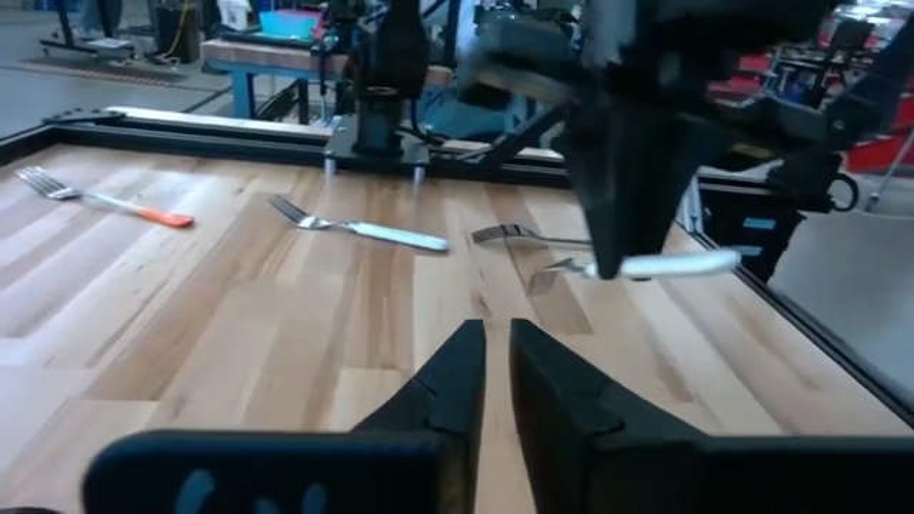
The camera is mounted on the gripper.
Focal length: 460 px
Prompt: If this image were spun half a turn, would the gripper appear right of the white handle @ (417, 240)?
Response: No

Prompt: In the camera image, is it false that the white handle @ (417, 240) isn't on the long handle @ (173, 220)'s right?
Response: Yes

